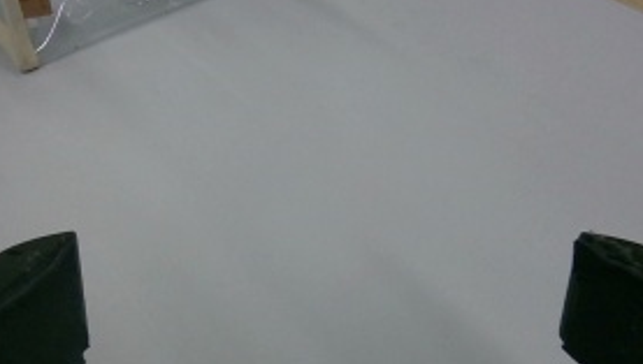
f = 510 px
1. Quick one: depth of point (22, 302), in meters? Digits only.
0.064
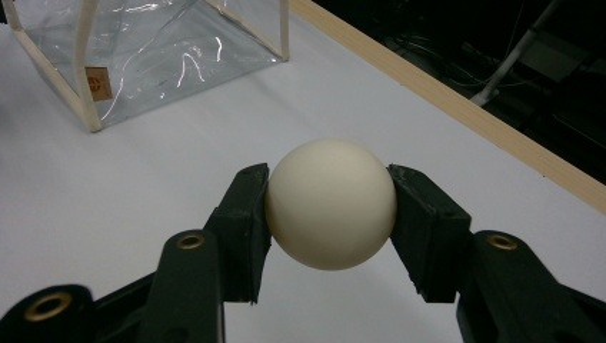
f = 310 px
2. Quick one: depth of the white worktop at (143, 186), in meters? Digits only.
0.266
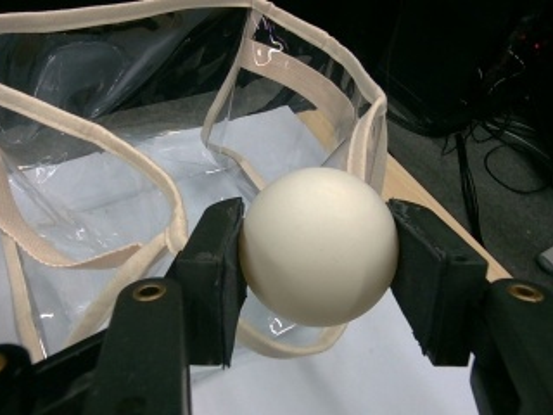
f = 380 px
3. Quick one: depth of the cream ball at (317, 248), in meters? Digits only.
0.084
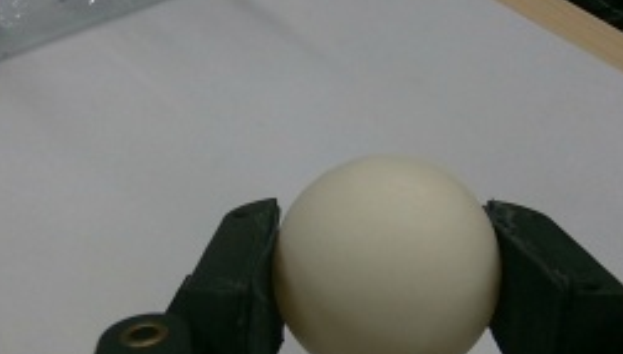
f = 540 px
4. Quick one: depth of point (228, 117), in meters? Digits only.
0.308
